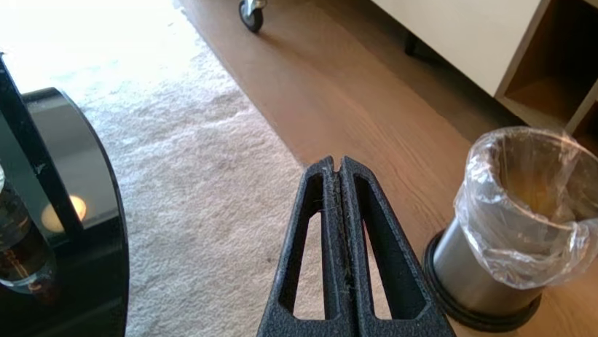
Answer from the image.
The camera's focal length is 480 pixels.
Looking at this photo, what's the depth of the point at (258, 206), in inches?
Around 40.0 inches.
How far is it from the point at (31, 94) over to the point at (258, 206), in inches?
Straight line: 21.8 inches.
Length of the straight line joining the point at (416, 150) and the point at (7, 273), in inches?
The distance is about 37.8 inches.
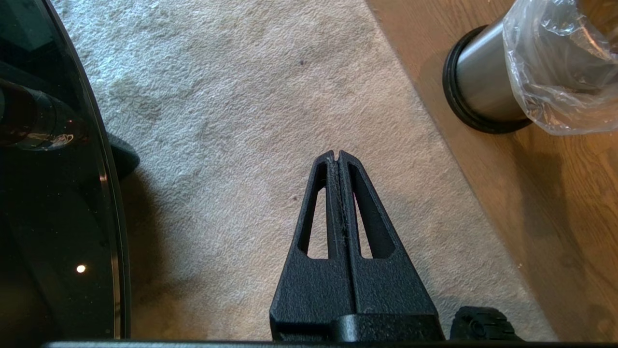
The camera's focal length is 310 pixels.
Looking at this photo, what's the depth of the point at (212, 247), in inches?
Around 25.4 inches.
How far is it from the point at (172, 82) over to the point at (591, 149), in inches?
Straight line: 35.4 inches.
Length of the straight line joining the point at (342, 109) and the point at (583, 23), in inches?
The distance is about 15.5 inches.
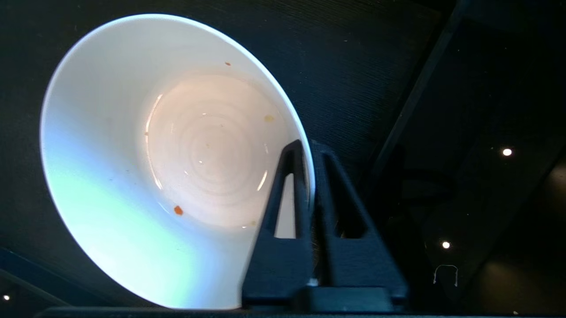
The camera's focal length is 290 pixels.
Looking at this photo, what's the depth of the point at (392, 61), in inches?
Around 5.2 inches.
How far is it from the point at (42, 250) over to the point at (185, 235), in inches?
Straight line: 5.1 inches.
Length of the straight line joining the point at (392, 61) and the point at (528, 90), in inches?
The distance is about 2.5 inches.
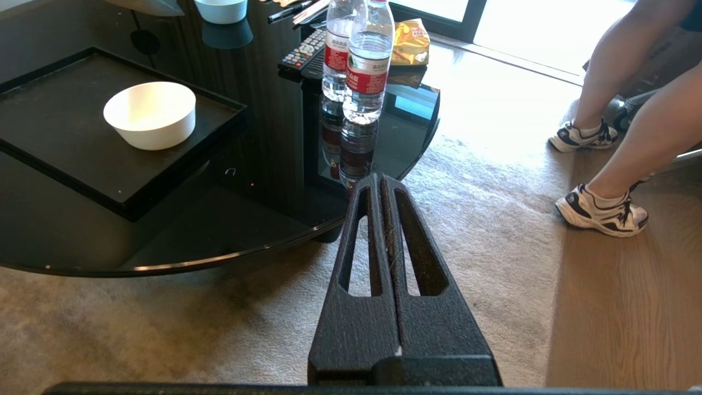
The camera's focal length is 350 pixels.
Looking at this photo, what's the depth of the point at (383, 106), in inches?
Around 25.2 inches.
How far is it from the point at (587, 27) over to the point at (498, 101), in inches?
Straight line: 26.3 inches.
Length of the straight line joining the point at (383, 106) and the point at (506, 35), in inches?
The distance is about 61.7 inches.
